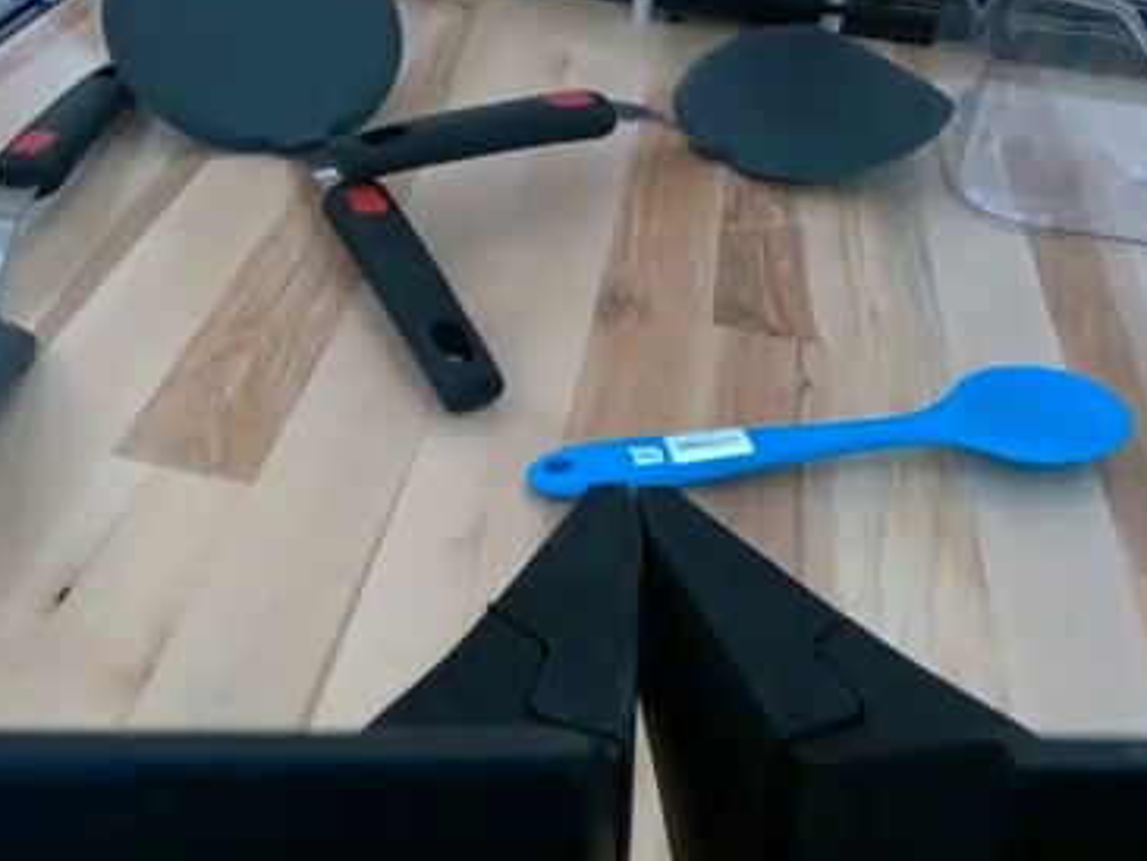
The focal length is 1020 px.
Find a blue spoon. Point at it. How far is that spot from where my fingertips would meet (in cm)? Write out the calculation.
Where the fingertips would meet: at (640, 529), depth ≈ 10.9 cm
Blue spoon: at (837, 441), depth ≈ 32.2 cm
Ahead = object depth − fingertip depth = 32.2 − 10.9 = 21.3 cm
Right of the fingertips ≈ 8.3 cm
Down from the fingertips ≈ 0.9 cm
Total distance = √(ahead² + right² + down²) = √(21.3² + 8.3² + 0.9²) = 22.9 cm
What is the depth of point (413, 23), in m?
0.559
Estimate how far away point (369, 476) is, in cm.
31.1
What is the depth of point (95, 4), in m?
0.545
